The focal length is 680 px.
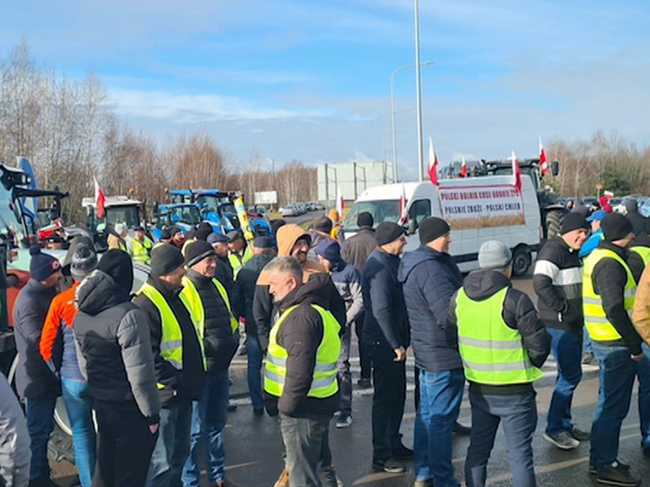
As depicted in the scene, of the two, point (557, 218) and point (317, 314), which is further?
point (557, 218)

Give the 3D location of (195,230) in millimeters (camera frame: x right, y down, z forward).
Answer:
(-1670, -173, 8616)

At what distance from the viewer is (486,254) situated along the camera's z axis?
439cm

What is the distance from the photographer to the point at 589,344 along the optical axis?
8.88 metres

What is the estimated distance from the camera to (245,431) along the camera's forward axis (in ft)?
21.8

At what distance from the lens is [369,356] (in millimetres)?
6844

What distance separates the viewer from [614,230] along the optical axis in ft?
17.1

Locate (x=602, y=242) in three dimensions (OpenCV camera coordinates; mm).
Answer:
(2148, -7, 5363)

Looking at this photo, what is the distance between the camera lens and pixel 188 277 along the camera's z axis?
16.1 feet

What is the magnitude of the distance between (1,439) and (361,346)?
516cm

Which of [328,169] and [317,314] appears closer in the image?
[317,314]

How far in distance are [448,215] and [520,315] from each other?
11.6m

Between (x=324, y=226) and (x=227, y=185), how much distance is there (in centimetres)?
6299

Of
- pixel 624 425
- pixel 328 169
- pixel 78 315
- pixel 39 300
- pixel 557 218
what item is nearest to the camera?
pixel 78 315

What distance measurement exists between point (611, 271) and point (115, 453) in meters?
3.70

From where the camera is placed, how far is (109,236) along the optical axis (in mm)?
13141

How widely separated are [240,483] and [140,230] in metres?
9.01

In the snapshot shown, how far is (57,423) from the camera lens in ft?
18.7

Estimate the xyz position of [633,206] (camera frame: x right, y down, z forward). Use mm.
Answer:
(4606, -554, 10367)

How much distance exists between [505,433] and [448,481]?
2.98 feet

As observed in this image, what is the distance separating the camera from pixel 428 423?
5084mm

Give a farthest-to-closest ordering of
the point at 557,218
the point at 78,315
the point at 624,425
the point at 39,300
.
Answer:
the point at 557,218, the point at 624,425, the point at 39,300, the point at 78,315

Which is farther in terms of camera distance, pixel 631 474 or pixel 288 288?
pixel 631 474
